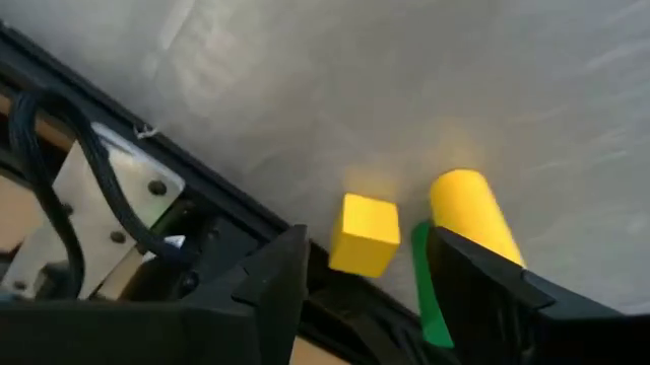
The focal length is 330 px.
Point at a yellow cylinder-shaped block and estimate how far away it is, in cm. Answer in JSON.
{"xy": [472, 211], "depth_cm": 14.8}
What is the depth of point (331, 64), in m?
0.144
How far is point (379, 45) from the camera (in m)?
0.137
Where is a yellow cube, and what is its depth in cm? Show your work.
Pixel: (368, 233)
Opposite edges: (357, 274), (375, 199)
Size in pixels = sqrt((375 - 357)^2 + (274 - 199)^2) = 77 px
True size: about 4.2 cm
Distance from the camera = focal length * true size / size in pixels = 330 * 4.2 / 77 = 18.0 cm
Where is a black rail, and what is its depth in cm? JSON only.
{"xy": [203, 193], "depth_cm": 17.5}
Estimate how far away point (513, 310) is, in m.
0.061
